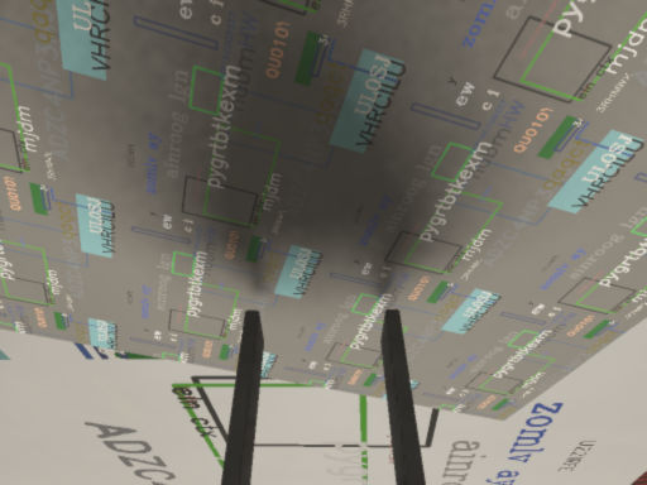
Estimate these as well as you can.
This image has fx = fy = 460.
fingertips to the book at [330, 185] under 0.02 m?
no
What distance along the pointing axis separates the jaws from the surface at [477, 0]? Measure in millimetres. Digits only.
11
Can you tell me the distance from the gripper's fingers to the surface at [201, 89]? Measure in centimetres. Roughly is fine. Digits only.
7
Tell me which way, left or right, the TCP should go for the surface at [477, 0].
right
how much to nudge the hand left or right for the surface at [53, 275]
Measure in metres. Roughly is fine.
0.08 to the left
